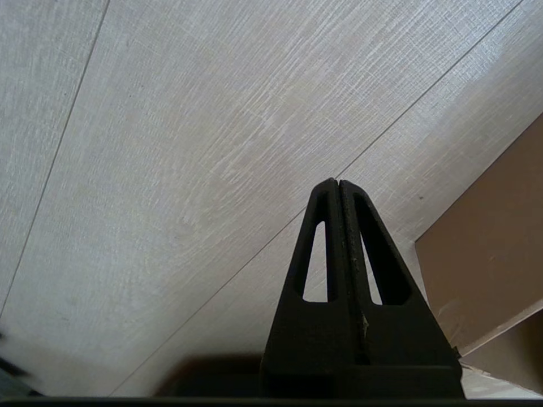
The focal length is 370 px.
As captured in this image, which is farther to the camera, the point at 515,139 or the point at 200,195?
the point at 200,195

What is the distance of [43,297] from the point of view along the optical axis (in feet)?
1.582

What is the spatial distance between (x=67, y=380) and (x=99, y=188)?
45.7cm

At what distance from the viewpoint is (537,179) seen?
24.0 centimetres

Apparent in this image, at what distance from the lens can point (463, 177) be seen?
11.80 inches

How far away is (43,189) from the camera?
363mm

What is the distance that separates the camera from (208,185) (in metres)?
0.336

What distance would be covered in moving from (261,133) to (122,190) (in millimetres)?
146

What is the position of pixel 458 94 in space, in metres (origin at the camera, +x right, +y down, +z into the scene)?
(0.135, -0.080, 0.255)

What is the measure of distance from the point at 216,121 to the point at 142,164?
8.3 centimetres

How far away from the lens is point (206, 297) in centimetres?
44.8

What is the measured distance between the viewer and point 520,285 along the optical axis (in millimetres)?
224

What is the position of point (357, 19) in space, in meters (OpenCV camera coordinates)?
(0.056, -0.119, 0.233)

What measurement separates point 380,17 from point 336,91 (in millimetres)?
56

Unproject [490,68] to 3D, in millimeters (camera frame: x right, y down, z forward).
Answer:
(151, -94, 241)

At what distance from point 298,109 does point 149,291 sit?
29.9 centimetres

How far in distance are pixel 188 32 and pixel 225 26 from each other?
0.085 feet

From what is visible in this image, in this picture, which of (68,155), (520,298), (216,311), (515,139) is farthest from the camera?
(216,311)

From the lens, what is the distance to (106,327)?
0.517 m

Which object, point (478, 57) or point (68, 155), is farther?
point (68, 155)

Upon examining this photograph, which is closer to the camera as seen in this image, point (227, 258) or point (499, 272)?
point (499, 272)

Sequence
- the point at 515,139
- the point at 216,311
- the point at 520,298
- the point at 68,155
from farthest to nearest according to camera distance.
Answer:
the point at 216,311, the point at 68,155, the point at 515,139, the point at 520,298

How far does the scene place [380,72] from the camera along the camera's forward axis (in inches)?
9.94
